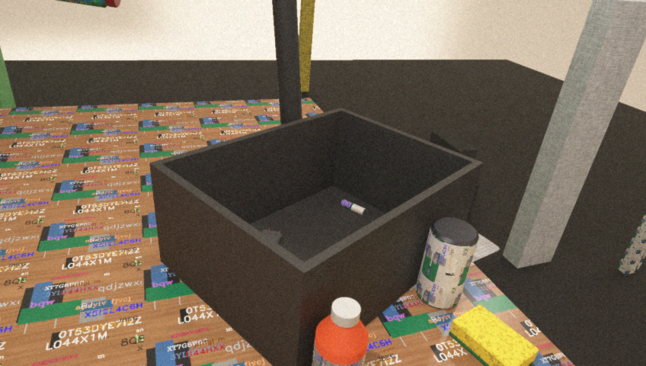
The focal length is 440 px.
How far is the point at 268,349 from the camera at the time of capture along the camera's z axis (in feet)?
1.75

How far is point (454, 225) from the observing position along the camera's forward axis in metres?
0.62

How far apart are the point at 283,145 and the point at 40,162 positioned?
1.772 feet

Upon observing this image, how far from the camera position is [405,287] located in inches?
26.18

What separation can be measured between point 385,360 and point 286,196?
370 millimetres

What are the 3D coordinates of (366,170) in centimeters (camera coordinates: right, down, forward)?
(8.5, -2.4, 86.1)

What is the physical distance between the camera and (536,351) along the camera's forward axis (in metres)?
0.56

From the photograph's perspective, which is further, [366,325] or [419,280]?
[419,280]

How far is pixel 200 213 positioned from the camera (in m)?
0.55

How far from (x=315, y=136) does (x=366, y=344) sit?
1.472 ft

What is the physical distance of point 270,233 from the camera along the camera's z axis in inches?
29.05

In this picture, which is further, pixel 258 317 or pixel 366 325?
pixel 366 325

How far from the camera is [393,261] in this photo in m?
0.59

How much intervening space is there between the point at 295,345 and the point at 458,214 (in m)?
0.36

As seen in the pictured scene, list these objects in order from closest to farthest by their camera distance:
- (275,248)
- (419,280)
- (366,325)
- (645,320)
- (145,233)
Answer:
(275,248) < (366,325) < (419,280) < (145,233) < (645,320)

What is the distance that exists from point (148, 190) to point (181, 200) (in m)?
0.33

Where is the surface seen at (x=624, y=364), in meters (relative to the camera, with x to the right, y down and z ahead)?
(1.131, 0.679, 1.667)

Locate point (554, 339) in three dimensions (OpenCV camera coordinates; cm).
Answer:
(91.1, 61.5, 174.3)

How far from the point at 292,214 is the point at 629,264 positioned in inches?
79.72

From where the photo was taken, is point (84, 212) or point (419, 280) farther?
point (84, 212)

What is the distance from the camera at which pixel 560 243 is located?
92.09 inches

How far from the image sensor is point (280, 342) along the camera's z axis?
50.9cm

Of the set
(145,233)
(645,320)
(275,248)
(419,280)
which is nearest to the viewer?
(275,248)
